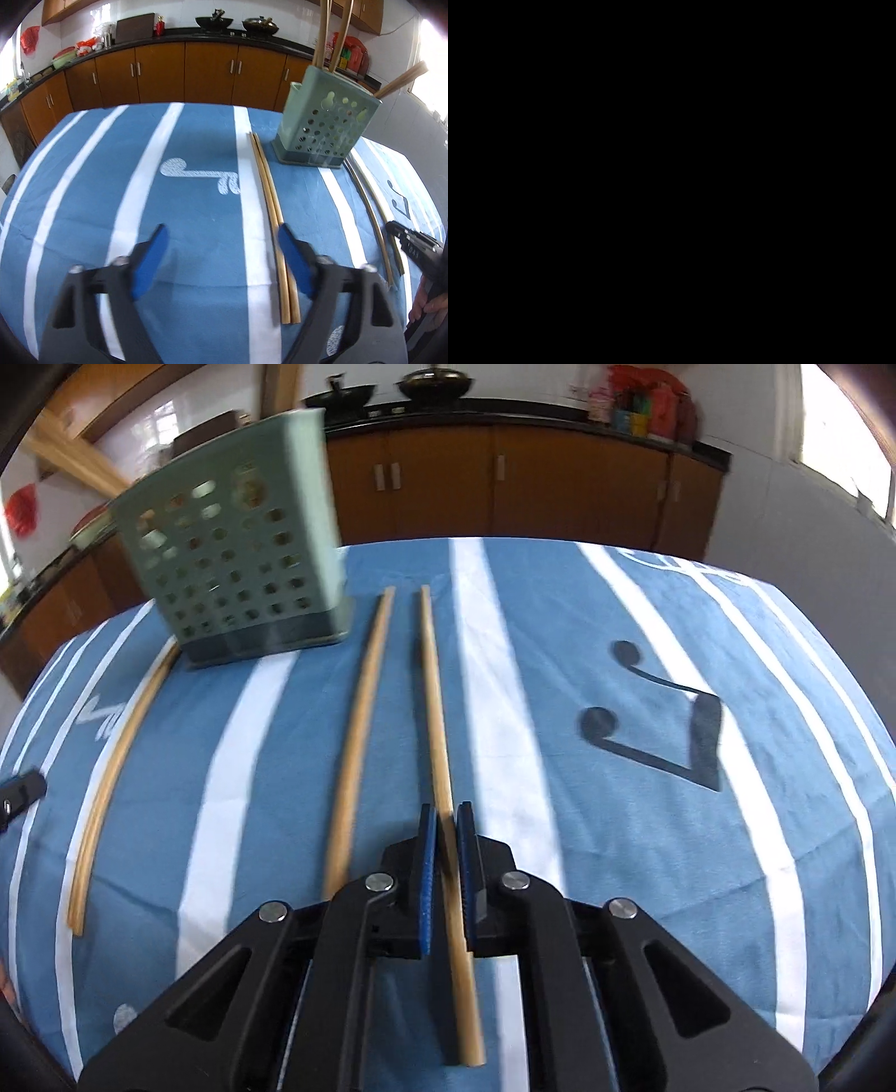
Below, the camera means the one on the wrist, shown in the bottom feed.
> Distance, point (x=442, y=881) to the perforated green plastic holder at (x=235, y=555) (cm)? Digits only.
19.2
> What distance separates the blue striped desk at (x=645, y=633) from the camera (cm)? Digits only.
21.0
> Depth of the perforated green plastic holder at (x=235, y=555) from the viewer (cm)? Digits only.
14.7
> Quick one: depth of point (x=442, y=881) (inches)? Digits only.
4.5
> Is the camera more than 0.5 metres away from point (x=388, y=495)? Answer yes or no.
Yes
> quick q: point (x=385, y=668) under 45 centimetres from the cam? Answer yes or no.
Yes
